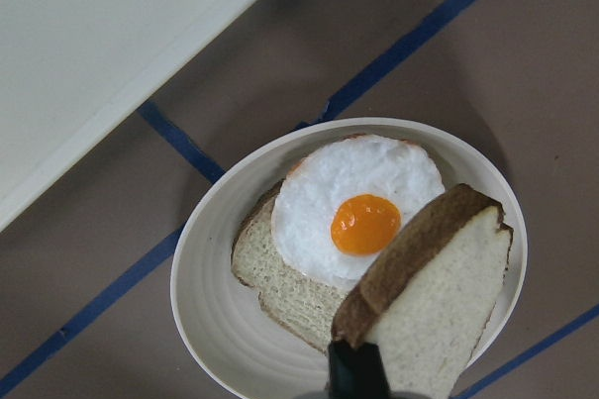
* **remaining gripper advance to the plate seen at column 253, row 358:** 12.1cm.
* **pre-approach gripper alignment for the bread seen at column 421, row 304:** Right 2.4cm, up 2.3cm.
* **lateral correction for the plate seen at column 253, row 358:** Left.
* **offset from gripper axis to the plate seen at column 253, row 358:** Left 5.3cm, down 5.1cm.
